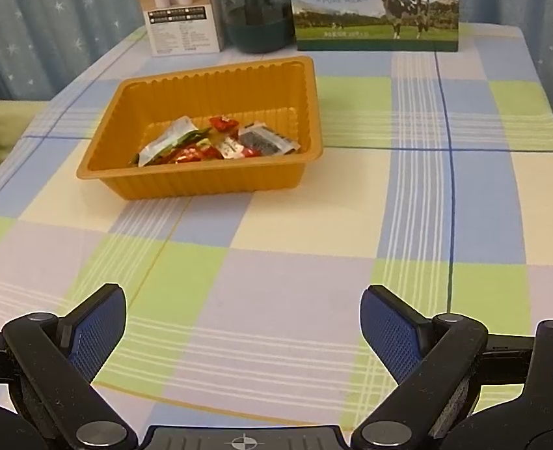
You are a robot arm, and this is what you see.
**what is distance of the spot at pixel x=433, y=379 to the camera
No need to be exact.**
Roughly 0.07 m.

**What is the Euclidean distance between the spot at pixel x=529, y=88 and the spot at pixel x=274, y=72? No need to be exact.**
Roughly 0.38 m.

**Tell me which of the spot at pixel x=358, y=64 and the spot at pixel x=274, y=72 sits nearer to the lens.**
The spot at pixel x=274, y=72.

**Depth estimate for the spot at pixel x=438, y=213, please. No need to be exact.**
Roughly 0.49 m.

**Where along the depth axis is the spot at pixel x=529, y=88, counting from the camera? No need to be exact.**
Roughly 0.62 m.

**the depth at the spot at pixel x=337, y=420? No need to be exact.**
Roughly 0.35 m.

